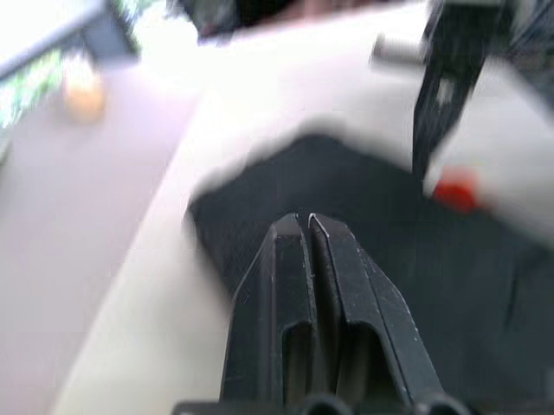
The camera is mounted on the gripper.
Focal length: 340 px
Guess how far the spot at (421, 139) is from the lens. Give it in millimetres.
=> About 234 mm
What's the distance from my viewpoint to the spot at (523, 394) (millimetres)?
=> About 133 mm
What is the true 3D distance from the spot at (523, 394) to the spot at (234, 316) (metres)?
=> About 0.138 m
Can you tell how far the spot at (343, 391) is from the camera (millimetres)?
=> About 65 mm
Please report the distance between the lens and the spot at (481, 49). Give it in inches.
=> About 7.8 in
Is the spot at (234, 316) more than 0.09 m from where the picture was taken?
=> No
